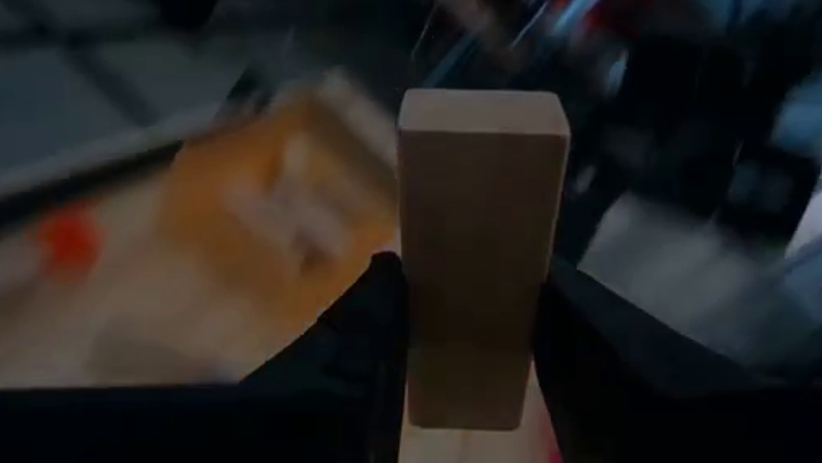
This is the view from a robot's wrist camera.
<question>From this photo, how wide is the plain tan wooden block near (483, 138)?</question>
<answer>2.4 cm</answer>
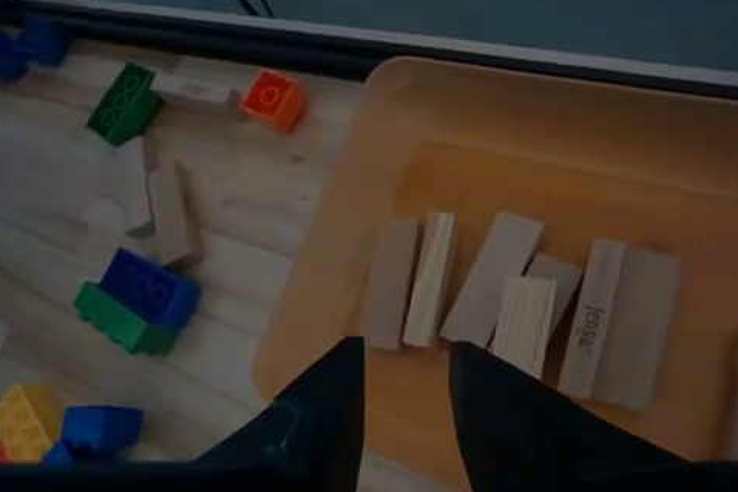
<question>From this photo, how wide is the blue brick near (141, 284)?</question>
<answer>3.3 cm</answer>
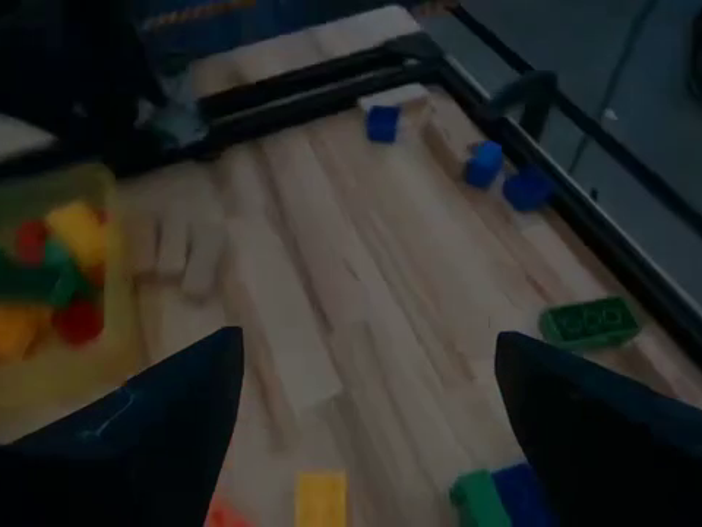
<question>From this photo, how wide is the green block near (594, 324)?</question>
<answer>3.5 cm</answer>
